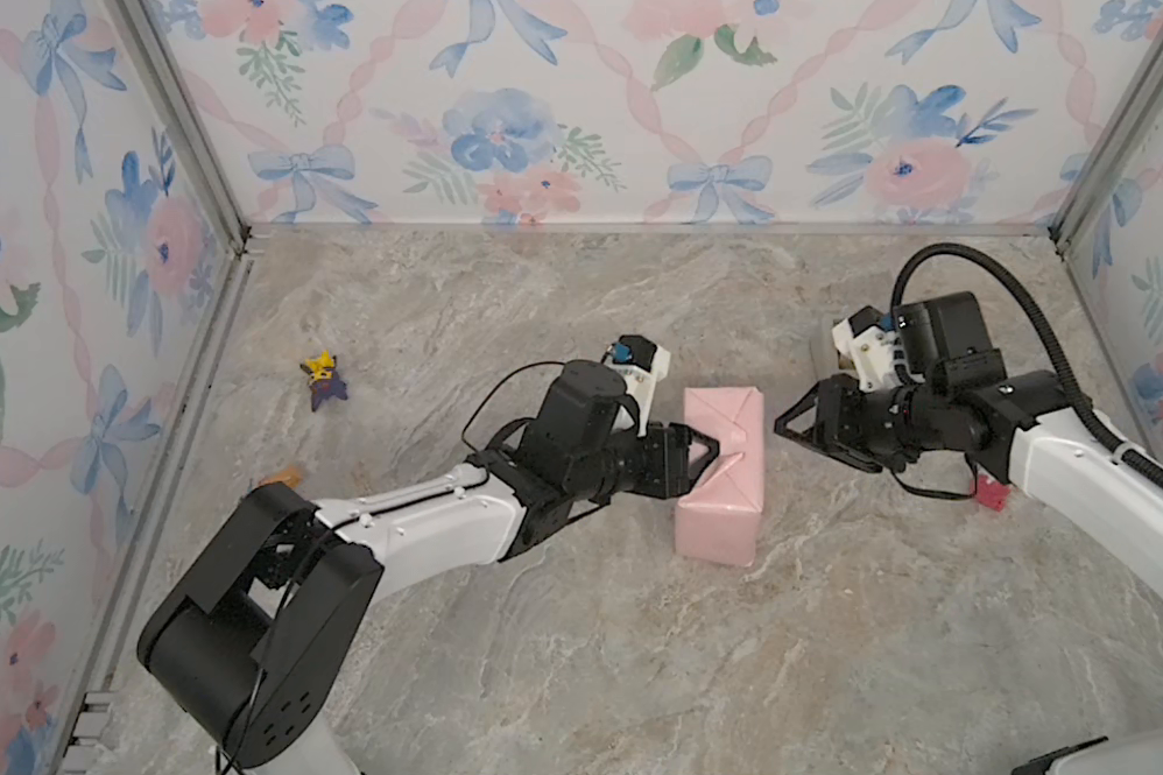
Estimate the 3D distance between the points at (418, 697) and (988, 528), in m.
0.63
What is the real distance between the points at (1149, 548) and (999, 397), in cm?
14.2
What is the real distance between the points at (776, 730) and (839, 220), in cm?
73.4
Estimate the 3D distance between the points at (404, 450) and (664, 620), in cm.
35.6
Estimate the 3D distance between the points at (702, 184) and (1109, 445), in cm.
74.9
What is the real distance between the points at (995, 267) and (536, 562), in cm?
54.4
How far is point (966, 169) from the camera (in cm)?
121.8
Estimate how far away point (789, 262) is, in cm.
122.3
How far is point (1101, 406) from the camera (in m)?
1.06
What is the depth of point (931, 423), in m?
0.67
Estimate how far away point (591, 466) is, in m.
0.76
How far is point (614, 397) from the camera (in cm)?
71.1
